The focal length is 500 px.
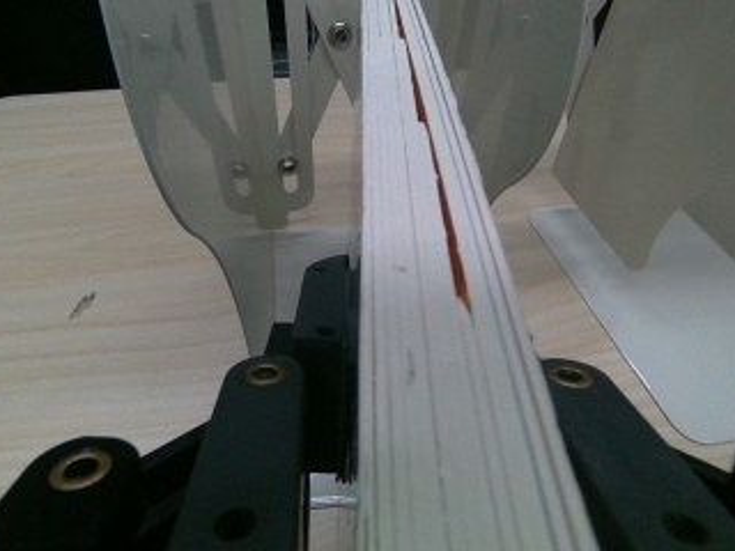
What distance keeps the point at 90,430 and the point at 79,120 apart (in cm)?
24.0

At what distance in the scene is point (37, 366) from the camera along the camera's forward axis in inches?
7.42

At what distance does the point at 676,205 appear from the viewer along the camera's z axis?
0.187m

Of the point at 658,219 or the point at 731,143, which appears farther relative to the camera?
the point at 658,219

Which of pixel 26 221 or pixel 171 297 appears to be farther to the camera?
pixel 26 221

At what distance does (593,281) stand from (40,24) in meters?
1.215

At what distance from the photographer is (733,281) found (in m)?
0.237

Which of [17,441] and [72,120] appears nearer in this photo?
[17,441]

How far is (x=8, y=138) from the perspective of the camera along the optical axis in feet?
1.004

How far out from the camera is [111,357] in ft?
0.635

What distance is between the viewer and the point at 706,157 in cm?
17.1

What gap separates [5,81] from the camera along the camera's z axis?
102.6 cm

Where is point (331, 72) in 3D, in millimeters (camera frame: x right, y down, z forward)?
(-15, -85, 207)

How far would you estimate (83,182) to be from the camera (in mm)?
275

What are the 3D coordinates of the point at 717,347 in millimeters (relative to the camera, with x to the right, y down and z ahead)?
(144, 30, 209)

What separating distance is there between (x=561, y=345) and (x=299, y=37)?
0.532ft

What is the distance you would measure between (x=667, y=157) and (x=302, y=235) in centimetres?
15.8
